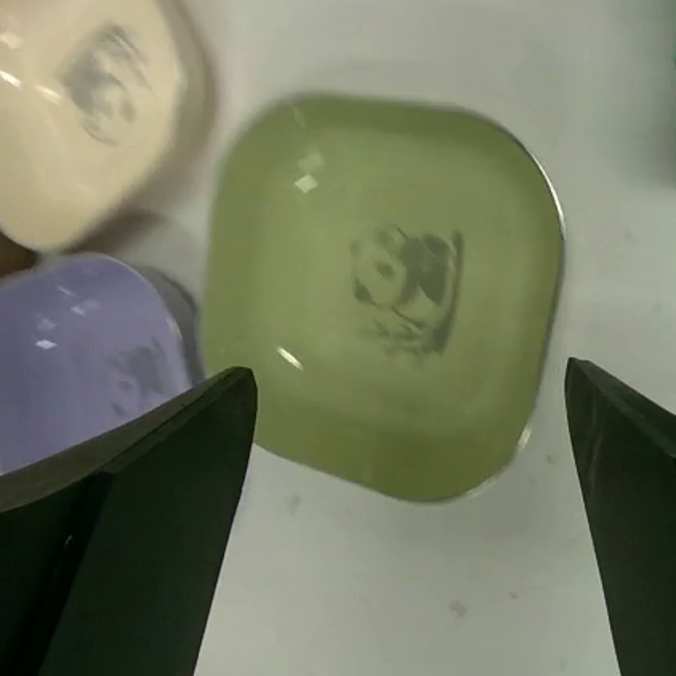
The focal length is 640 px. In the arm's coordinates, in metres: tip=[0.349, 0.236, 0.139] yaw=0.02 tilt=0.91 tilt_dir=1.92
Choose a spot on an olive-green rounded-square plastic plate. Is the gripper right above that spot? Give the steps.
Olive-green rounded-square plastic plate: pixel (382, 292)
Spot straight below the gripper: (519, 338)
Gap right in the picture ≈ -0.060 m
Gap up in the picture ≈ 0.018 m
Picture right, in the arm's axes = (cos(yaw), sin(yaw)) = (cos(0.02), sin(0.02)) = (1.000, 0.020)
Picture up, in the arm's axes = (-sin(yaw), cos(yaw)) = (-0.020, 1.000)
Move = gap right × picture right + gap up × picture up = -0.060 × (1.000, 0.020) + 0.018 × (-0.020, 1.000) = (-0.060, 0.017) m
Goal = tip + move = (0.349, 0.236) + (-0.060, 0.017) = (0.289, 0.253) m
Length of the move = √((-0.060)² + 0.017²) = 0.062 m
Lined up (within 0.02 m)? 0.062 ≥ 0.02, so no
